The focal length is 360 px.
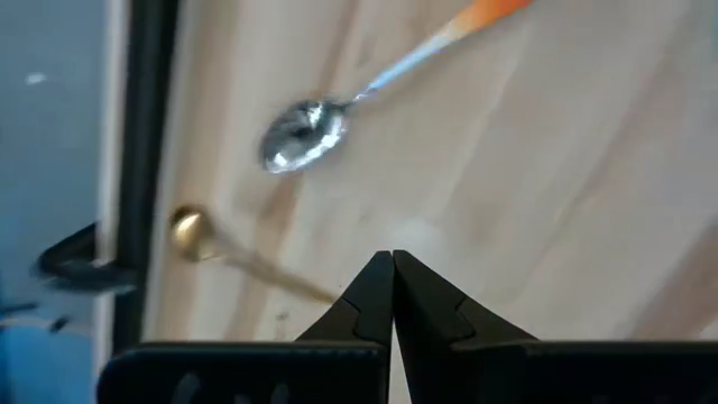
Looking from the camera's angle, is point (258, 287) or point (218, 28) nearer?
point (218, 28)

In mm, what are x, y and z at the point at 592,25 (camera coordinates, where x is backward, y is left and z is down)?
(-165, -106, -83)

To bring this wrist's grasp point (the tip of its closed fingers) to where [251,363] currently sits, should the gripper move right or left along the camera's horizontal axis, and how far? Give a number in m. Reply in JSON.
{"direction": "left", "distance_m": 0.021}

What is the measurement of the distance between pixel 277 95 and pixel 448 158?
0.333 feet

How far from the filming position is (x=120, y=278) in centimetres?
26.2

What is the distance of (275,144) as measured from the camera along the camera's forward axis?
21.6 cm

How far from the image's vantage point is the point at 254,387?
0.117 feet

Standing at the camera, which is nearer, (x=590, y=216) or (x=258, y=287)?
(x=590, y=216)

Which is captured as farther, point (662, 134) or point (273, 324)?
point (273, 324)

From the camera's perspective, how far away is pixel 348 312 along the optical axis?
0.219 feet

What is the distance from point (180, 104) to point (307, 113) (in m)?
0.080

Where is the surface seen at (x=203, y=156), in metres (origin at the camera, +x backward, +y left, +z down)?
(-0.228, 0.099, -0.031)

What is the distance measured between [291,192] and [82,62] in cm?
14.4

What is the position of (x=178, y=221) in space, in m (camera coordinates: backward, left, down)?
(-0.250, 0.126, 0.011)

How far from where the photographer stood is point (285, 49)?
194mm

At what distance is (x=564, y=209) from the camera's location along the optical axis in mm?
200

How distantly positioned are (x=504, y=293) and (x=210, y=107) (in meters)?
0.212

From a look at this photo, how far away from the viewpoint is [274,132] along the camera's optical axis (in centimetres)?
21.3

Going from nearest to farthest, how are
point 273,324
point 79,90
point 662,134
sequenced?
point 662,134 < point 79,90 < point 273,324

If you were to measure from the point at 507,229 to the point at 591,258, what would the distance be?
51mm

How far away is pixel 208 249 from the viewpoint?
25.6 centimetres

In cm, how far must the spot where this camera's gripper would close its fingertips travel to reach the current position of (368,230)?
11.8

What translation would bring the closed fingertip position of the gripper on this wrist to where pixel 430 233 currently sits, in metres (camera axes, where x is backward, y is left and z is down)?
(-0.111, -0.032, -0.002)

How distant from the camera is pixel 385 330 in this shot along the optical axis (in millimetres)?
61

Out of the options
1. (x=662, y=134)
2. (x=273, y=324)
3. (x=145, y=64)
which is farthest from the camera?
(x=273, y=324)

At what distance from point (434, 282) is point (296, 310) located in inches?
7.94

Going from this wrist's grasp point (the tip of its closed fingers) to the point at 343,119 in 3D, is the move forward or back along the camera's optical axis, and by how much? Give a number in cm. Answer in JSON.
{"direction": "forward", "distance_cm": 9.3}
